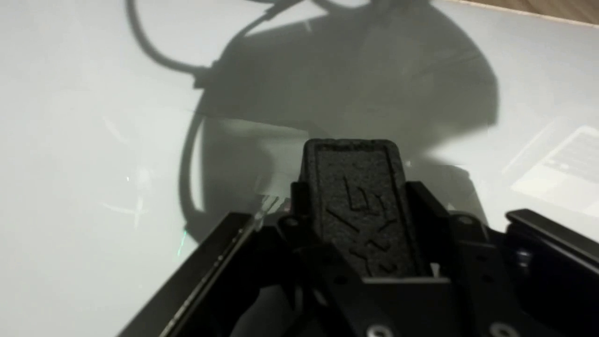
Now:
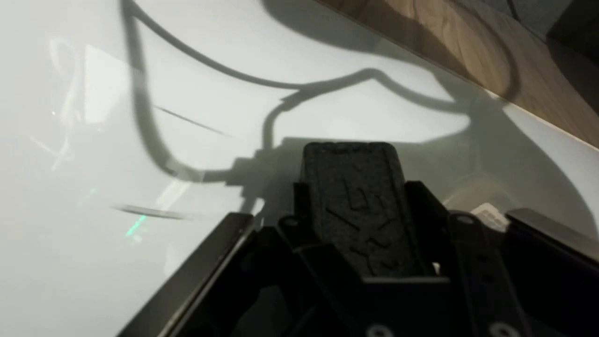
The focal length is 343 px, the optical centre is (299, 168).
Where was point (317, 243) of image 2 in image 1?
on the gripper
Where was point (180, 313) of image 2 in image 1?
on the gripper
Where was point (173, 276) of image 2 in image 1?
on the gripper
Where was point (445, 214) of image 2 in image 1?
on the gripper
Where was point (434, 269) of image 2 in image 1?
on the gripper
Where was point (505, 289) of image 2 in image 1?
on the gripper
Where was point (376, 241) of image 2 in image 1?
moved
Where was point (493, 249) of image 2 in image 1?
on the gripper
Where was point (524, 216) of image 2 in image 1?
on the gripper
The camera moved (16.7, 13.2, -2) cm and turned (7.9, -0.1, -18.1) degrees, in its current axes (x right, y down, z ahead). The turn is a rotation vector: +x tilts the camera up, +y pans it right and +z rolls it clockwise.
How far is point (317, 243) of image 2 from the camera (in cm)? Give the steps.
Same point in image 1: it moves with the camera, so can't triangulate
Depth ~ 10.4 cm
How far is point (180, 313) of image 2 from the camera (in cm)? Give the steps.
Same point in image 1: it moves with the camera, so can't triangulate
Depth ~ 8.2 cm
